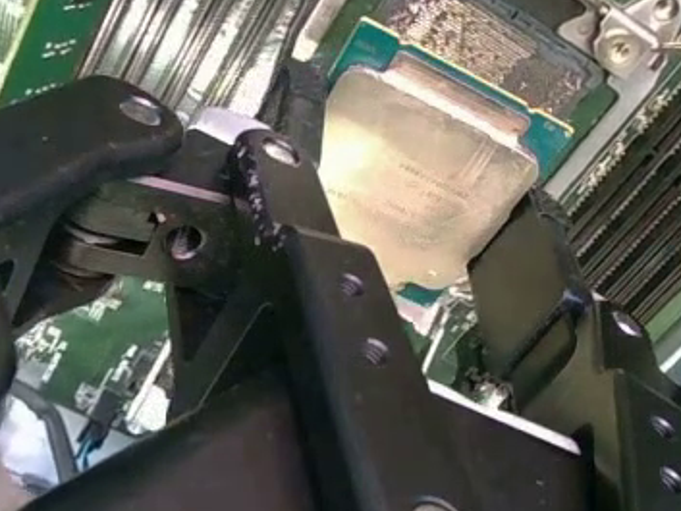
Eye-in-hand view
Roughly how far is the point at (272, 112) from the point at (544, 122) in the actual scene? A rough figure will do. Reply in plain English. I'd say 50 mm.
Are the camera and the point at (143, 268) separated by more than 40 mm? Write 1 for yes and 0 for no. 1
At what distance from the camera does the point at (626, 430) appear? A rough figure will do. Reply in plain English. The point at (626, 430) sits about 90 mm away.
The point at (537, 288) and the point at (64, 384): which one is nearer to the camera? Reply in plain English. Should be the point at (537, 288).
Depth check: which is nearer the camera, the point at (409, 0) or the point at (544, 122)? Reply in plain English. Closer: the point at (544, 122)
